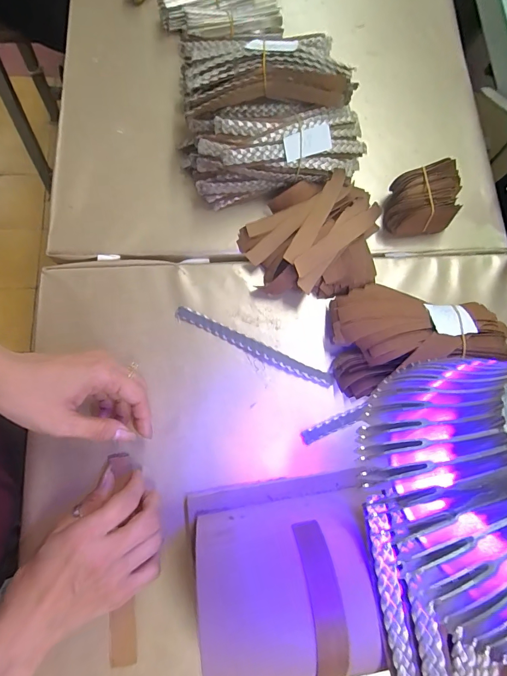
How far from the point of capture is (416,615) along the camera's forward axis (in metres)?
0.213

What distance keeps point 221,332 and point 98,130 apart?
0.290m

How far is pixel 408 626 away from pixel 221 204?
39.5cm

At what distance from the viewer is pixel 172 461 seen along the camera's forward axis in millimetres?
344

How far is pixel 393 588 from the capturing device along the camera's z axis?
0.736 ft

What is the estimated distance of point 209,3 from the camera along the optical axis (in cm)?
44.7

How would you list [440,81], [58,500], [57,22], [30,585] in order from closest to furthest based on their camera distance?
[30,585]
[58,500]
[440,81]
[57,22]

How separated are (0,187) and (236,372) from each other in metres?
1.158

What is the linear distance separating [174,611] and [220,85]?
1.590 ft

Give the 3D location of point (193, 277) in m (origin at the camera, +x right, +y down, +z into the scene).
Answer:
(-0.064, -0.065, 0.387)

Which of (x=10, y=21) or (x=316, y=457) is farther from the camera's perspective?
(x=10, y=21)

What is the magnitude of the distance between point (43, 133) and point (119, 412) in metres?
1.242

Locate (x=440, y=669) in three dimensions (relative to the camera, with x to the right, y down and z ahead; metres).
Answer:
(0.105, 0.186, 0.204)

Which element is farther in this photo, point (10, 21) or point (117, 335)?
point (10, 21)

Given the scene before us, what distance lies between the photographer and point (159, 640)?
0.304 m

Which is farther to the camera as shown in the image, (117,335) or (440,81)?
(440,81)

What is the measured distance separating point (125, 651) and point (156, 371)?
0.772 ft

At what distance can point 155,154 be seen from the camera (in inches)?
16.73

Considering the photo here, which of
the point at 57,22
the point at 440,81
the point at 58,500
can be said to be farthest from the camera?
the point at 57,22

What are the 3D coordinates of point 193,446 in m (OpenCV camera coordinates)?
(-0.058, 0.104, 0.350)

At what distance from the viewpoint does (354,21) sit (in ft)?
1.564

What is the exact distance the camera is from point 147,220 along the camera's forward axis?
0.406 meters

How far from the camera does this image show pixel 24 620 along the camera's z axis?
25.7cm
